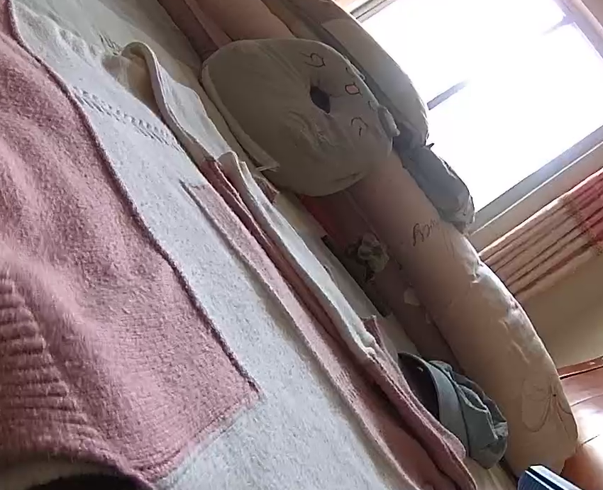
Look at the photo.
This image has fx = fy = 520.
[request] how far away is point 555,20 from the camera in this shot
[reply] About 2.629 m from the camera.
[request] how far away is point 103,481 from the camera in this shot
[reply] About 0.096 m from the camera.
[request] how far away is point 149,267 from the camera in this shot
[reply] About 0.217 m from the camera.
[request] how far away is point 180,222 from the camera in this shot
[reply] About 0.289 m from the camera.
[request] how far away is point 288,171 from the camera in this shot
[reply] About 0.765 m from the camera.
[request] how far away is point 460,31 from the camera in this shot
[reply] About 2.740 m from the camera.
